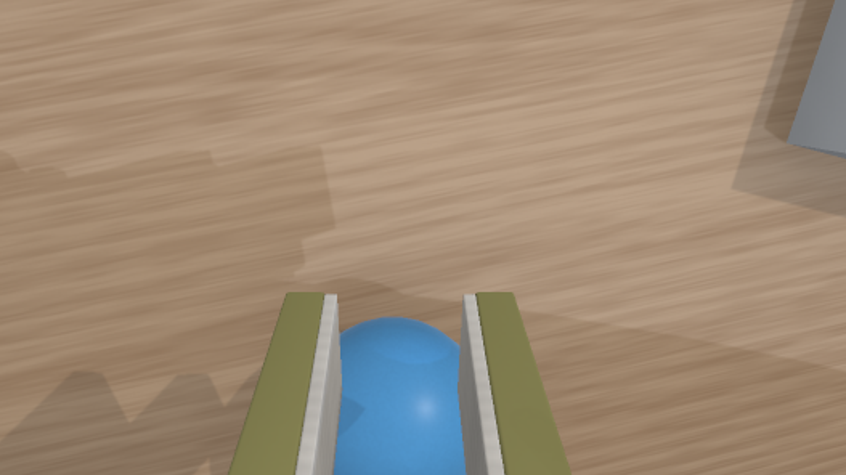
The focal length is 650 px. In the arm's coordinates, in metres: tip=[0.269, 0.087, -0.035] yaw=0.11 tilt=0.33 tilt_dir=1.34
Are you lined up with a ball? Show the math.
Ball: at (398, 419)
Where the gripper would land: (370, 234)
Offset right in the image ≈ 0.003 m
Offset up in the image ≈ -0.027 m
Image right, in the arm's axes = (cos(yaw), sin(yaw)) = (cos(0.11), sin(0.11)) = (0.994, 0.110)
Image up, in the arm's axes = (-sin(yaw), cos(yaw)) = (-0.110, 0.994)
Move = offset right × image right + offset up × image up = 0.003 × (0.994, 0.110) + (-0.027) × (-0.110, 0.994) = (0.006, -0.027) m
Goal = tip + move = (0.269, 0.087) + (0.006, -0.027) = (0.275, 0.060) m
Distance to move = √(0.006² + (-0.027)²) = 0.028 m
Lined up (within 0.02 m)? 0.028 ≥ 0.02, so no
